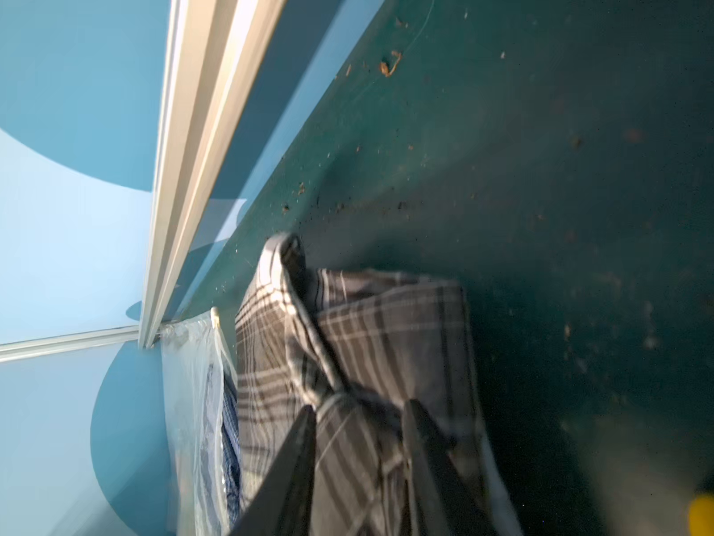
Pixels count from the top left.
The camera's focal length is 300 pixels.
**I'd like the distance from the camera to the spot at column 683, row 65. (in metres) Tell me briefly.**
Roughly 0.073m from the viewpoint.

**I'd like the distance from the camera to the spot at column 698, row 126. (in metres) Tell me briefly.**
Roughly 0.072m from the viewpoint.

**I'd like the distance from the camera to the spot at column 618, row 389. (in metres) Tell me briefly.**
Roughly 0.085m from the viewpoint.

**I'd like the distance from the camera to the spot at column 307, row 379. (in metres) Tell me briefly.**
Roughly 0.130m from the viewpoint.

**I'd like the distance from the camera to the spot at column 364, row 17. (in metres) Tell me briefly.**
Roughly 0.161m from the viewpoint.

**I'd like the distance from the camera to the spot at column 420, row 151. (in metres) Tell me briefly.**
Roughly 0.136m from the viewpoint.

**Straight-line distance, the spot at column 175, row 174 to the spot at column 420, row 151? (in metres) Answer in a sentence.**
My estimate is 0.148m.

